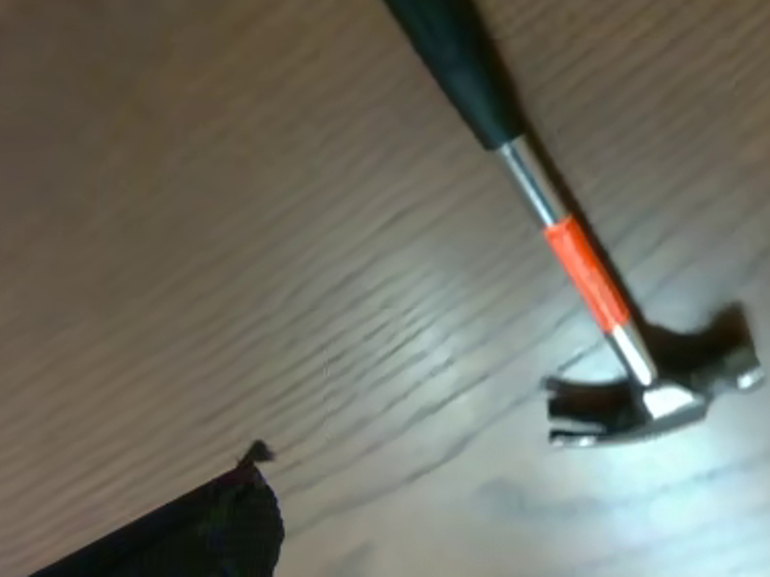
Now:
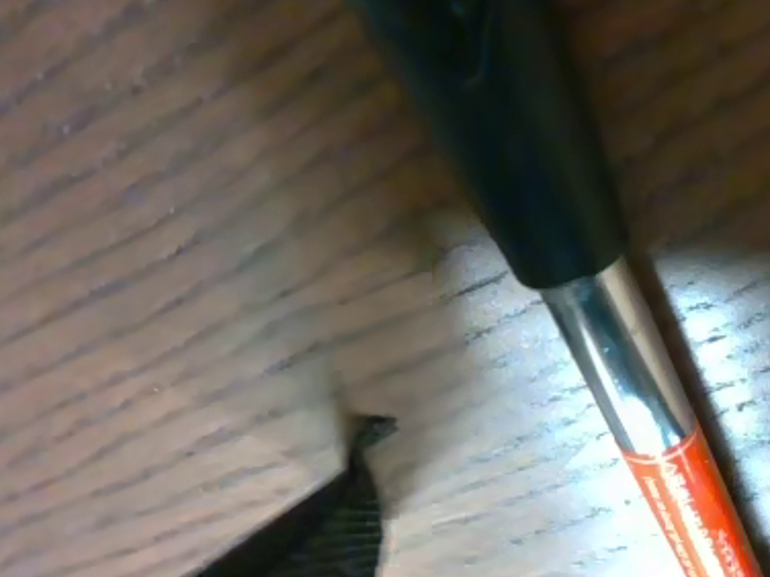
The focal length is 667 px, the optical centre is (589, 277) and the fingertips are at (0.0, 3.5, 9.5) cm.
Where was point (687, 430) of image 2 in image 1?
[563, 214]
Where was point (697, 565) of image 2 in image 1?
[586, 290]
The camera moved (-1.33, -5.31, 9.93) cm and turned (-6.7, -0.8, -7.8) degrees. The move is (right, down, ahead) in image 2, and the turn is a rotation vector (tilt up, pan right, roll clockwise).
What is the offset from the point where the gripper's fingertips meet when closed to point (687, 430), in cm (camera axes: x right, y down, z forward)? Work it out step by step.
Same point in image 1: (563, 214)
Lens distortion: small
With the camera's turn undone = (563, 214) rotated by (6.7, 0.8, 7.8) degrees = (586, 132)
Disparity in y = 132 - 430 = -298 px
Pixels from centre = 132 - 277 = -145 px
Depth = (focal length · move down - pixels from centre · move ahead) / disparity = (667 · (-5.31) - (-145) · 9.93) / (-298) = (-3541.77 - (-1439.85)) / (-298) = -2101.92 / (-298) = 7.1 cm
Right of the camera = (x - centre x) · depth / focal length = (687 - 589) · 7.1 / 667 = 1.0 cm
Down from the camera = (y - centre y) · depth / focal length = (430 - 277) · 7.1 / 667 = 1.6 cm
From the fingertips = (right, down, depth) - fingertips = (1.0, 1.6, 7.1) - (0.0, 3.5, 9.5) = (1.0, -1.9, -2.4) cm
Would the fingertips close on that exact spot? no
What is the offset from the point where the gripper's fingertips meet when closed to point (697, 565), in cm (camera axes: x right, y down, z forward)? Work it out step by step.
Same point in image 1: (586, 290)
Lens distortion: small
With the camera's turn undone = (586, 290) rotated by (6.7, 0.8, 7.8) degrees = (599, 212)
Disparity in y = 212 - 565 = -353 px
Pixels from centre = 212 - 277 = -65 px
Depth = (focal length · move down - pixels from centre · move ahead) / disparity = (667 · (-5.31) - (-65) · 9.93) / (-353) = (-3541.77 - (-645.45)) / (-353) = -2896.32 / (-353) = 8.2 cm
Right of the camera = (x - centre x) · depth / focal length = (697 - 589) · 8.2 / 667 = 1.3 cm
Down from the camera = (y - centre y) · depth / focal length = (565 - 277) · 8.2 / 667 = 3.5 cm
From the fingertips = (right, down, depth) - fingertips = (1.3, 3.5, 8.2) - (0.0, 3.5, 9.5) = (1.3, 0.0, -1.3) cm
Would the fingertips close on that exact spot? yes
